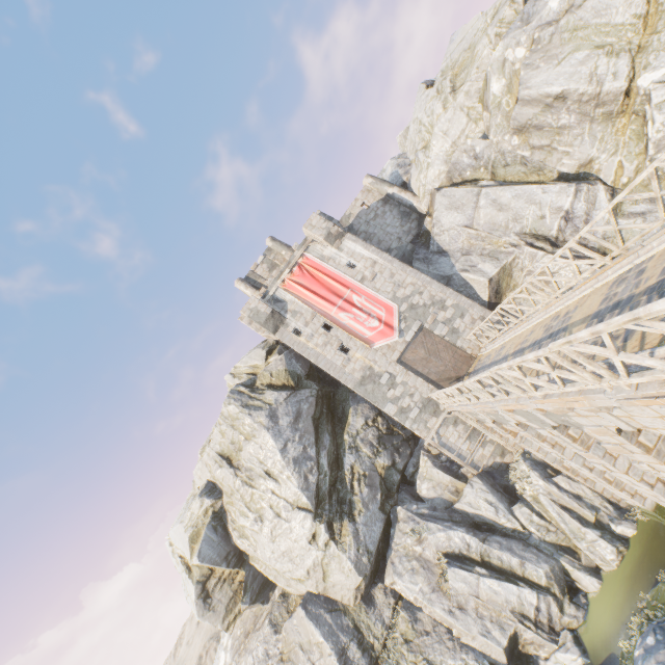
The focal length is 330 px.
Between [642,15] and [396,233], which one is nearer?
[642,15]

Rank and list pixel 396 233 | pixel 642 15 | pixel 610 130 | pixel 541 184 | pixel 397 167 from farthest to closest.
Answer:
1. pixel 397 167
2. pixel 396 233
3. pixel 541 184
4. pixel 610 130
5. pixel 642 15

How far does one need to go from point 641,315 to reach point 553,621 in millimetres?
17646

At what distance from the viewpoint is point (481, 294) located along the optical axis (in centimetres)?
2177

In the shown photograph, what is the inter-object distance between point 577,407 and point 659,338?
7.43 feet

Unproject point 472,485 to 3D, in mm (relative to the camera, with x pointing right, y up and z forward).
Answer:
(7638, -8376, 18172)

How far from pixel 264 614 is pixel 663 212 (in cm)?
2791

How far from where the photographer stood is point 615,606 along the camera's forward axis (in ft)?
42.5

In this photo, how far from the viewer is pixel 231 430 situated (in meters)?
23.5

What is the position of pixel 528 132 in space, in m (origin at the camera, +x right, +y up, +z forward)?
(11.85, 12.10, 20.11)

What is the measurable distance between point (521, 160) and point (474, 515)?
842 inches

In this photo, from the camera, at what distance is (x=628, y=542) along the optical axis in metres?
13.9

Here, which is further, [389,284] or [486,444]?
[389,284]

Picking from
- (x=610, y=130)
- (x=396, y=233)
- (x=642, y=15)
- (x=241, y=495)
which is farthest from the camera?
(x=396, y=233)

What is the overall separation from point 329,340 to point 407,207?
13.2 m

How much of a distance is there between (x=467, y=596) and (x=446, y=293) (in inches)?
638

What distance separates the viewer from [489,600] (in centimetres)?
1518

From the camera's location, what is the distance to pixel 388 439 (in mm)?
21562

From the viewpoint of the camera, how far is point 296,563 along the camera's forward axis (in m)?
19.8

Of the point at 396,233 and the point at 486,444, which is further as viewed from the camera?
the point at 396,233

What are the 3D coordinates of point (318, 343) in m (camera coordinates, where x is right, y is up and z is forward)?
(-0.94, -0.73, 22.28)

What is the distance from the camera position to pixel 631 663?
32.8 feet

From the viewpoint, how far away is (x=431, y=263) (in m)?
24.5
